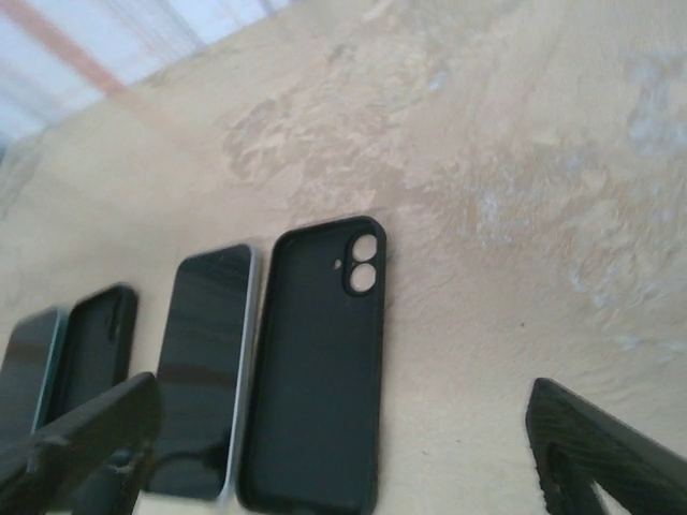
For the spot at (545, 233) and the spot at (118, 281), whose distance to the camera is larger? the spot at (118, 281)
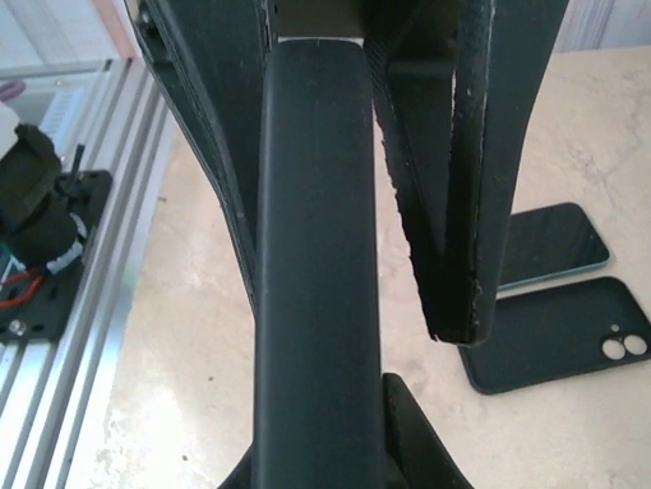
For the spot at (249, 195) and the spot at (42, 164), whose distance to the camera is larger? the spot at (42, 164)
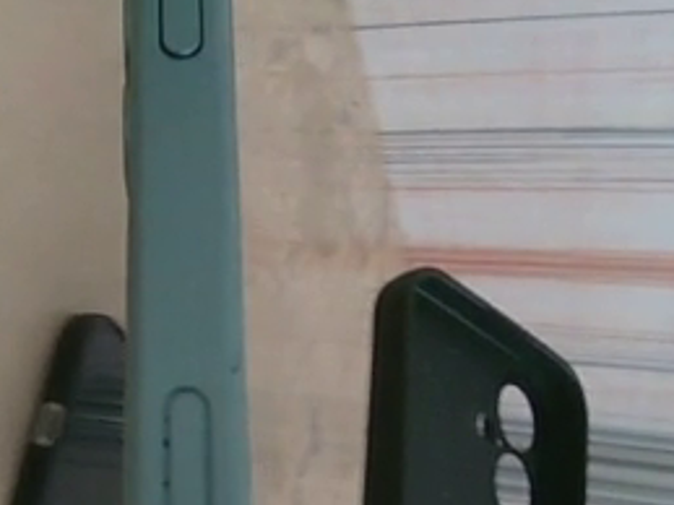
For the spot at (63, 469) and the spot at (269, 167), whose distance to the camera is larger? the spot at (269, 167)
